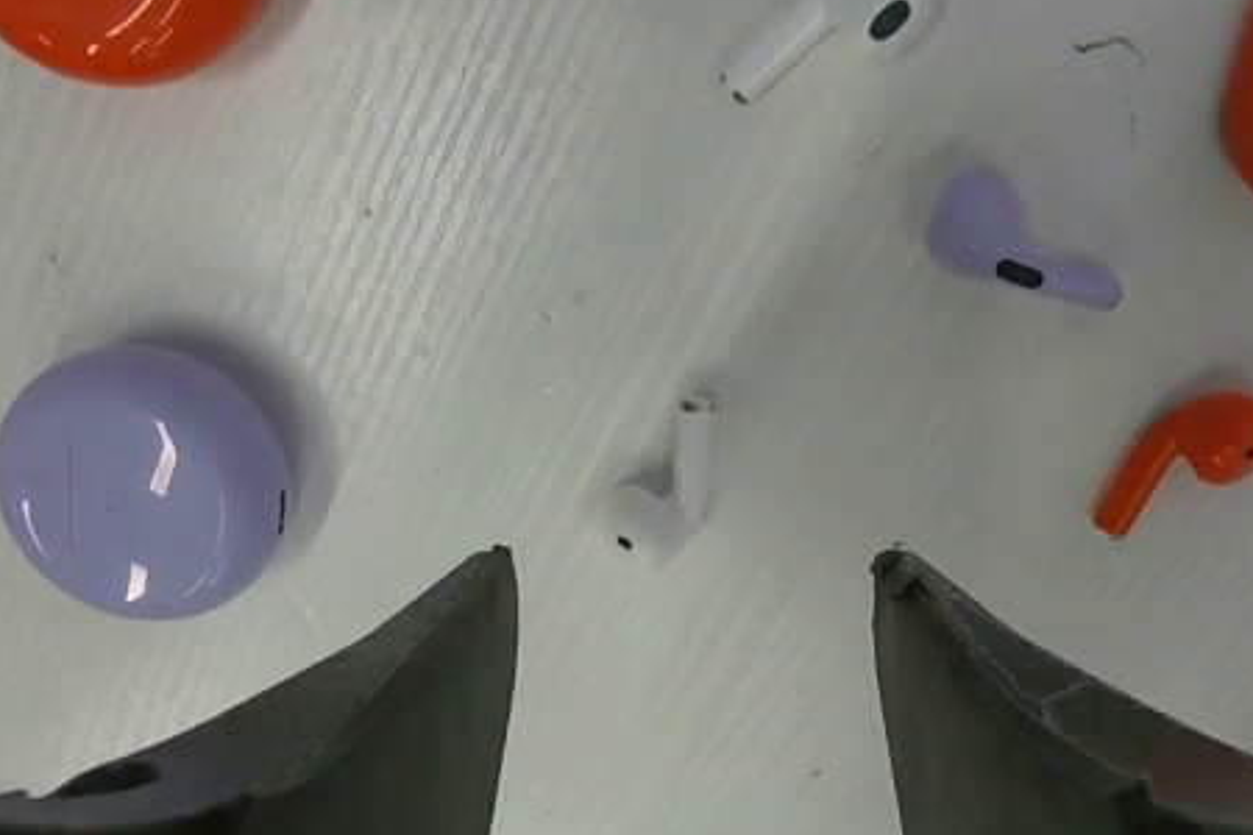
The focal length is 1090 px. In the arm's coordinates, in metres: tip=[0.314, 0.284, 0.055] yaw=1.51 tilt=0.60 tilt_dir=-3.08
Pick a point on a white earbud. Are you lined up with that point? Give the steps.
White earbud: at (884, 6)
Spot straight below the gripper: (714, 480)
Gap right in the picture ≈ 0.024 m
Gap up in the picture ≈ 0.075 m
Picture right, in the arm's axes = (cos(yaw), sin(yaw)) = (cos(1.51), sin(1.51)) = (0.061, 0.998)
Picture up, in the arm's axes = (-sin(yaw), cos(yaw)) = (-0.998, 0.061)
Move = gap right × picture right + gap up × picture up = 0.024 × (0.061, 0.998) + 0.075 × (-0.998, 0.061) = (-0.073, 0.029) m
Goal = tip + move = (0.314, 0.284) + (-0.073, 0.029) = (0.241, 0.313) m
Distance to move = √((-0.073)² + 0.029²) = 0.079 m
Lined up (within 0.02 m)? 0.079 ≥ 0.02, so no
